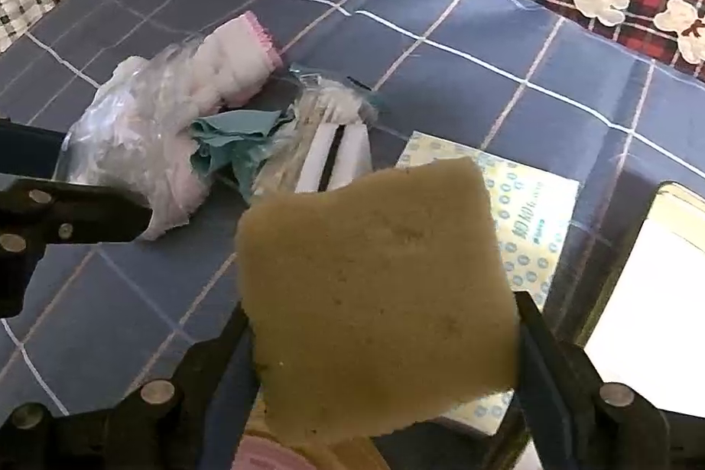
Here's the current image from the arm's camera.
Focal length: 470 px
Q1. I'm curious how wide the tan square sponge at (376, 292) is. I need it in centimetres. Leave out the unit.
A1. 5.8

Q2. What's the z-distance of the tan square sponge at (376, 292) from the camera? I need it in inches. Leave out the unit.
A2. 4.0

